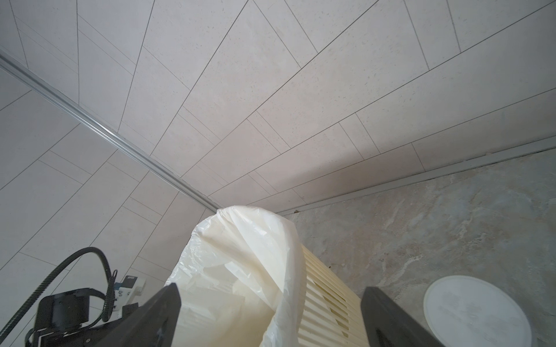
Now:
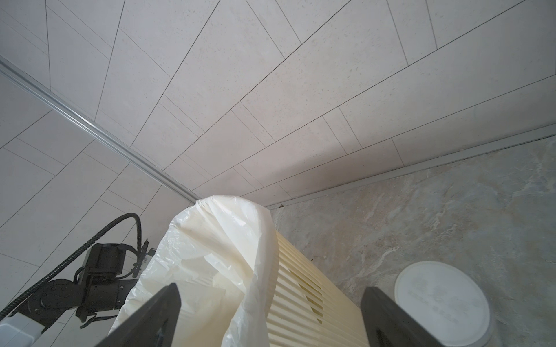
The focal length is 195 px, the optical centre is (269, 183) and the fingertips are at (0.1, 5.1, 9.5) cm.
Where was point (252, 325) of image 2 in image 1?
[284, 341]
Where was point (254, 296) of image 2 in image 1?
[286, 312]
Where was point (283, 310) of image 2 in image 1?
[311, 324]
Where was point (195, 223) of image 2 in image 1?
[216, 232]
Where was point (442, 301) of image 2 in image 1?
[477, 319]
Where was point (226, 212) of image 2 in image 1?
[247, 222]
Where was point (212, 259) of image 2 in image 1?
[232, 267]
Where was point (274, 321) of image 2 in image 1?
[304, 336]
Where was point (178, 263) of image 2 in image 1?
[200, 271]
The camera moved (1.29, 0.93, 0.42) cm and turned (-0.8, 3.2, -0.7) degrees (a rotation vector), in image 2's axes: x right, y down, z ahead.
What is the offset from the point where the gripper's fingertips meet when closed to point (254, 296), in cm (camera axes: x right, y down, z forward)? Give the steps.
In image 1: (286, 312)
Lens distortion: small
Corrected for the turn = (286, 312) rotated by (0.8, -3.2, 0.7) degrees = (273, 308)
Shift in x = 273 - 254 = 19 px
Pixels from centre = 273 - 269 = 4 px
Depth = (focal length * move right - pixels from centre * move ahead) / shift = (195 * 1.29 - 4 * 0.42) / 19 = (251.55 - 1.68) / 19 = 249.87 / 19 = 13.2 cm
Right of the camera: about -1.0 cm
Down from the camera: about 7.1 cm
Offset = (right, down, depth) - fingertips = (-1.0, 7.1, 13.2) - (0.1, 5.1, 9.5) = (-1.1, 2.0, 3.7) cm
Is that point where the fingertips would close? no
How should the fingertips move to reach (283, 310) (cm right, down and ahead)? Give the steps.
In image 1: (311, 324)
Lens distortion: small
Corrected for the turn = (311, 324) rotated by (0.8, -3.2, 0.7) degrees = (298, 319)
Shift in x = 298 - 283 = 15 px
Pixels from centre = 298 - 269 = 29 px
Depth = (focal length * move right - pixels from centre * move ahead) / shift = (195 * 1.29 - 29 * 0.42) / 15 = (251.55 - 12.18) / 15 = 239.37 / 15 = 16.0 cm
Right of the camera: about 1.2 cm
Down from the camera: about 9.7 cm
Offset = (right, down, depth) - fingertips = (1.2, 9.7, 16.0) - (0.1, 5.1, 9.5) = (1.1, 4.6, 6.5) cm
Is that point where the fingertips would close? no
